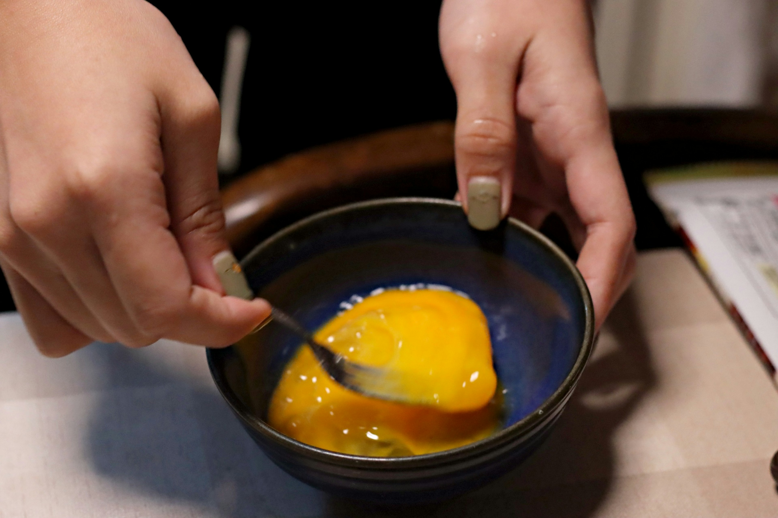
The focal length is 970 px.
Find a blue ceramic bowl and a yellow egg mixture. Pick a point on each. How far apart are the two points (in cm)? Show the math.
Blue ceramic bowl: pixel (401, 257), depth: about 35.4 cm
Yellow egg mixture: pixel (408, 349), depth: about 32.1 cm
Difference in the image plane: about 3.1 cm
Depth difference = 35.4 - 32.1 = 3.3 cm
Total distance = sqrt(difference in the image plane^2 + depth difference^2) = sqrt(3.1^2 + 3.3^2) = 4.5 cm
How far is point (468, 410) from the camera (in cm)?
30.6
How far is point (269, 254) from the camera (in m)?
0.328
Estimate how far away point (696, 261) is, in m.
0.401
